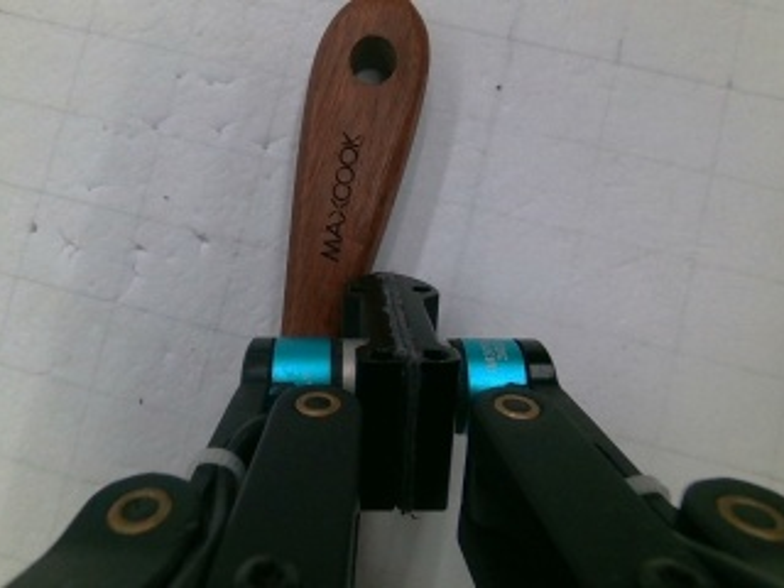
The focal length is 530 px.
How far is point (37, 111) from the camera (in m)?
0.12
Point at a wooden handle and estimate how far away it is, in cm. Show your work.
Location: (366, 84)
Edge pixels: (300, 157), (400, 179)
Size in the image = √((400 − 300)² + (179 − 157)²) = 102 px
Physical size ≈ 2.1 cm
Distance = focal length × physical size / size in the image = 530 × 2.1 / 102 = 10.9 cm
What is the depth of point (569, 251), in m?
0.11
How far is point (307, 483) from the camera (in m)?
0.06
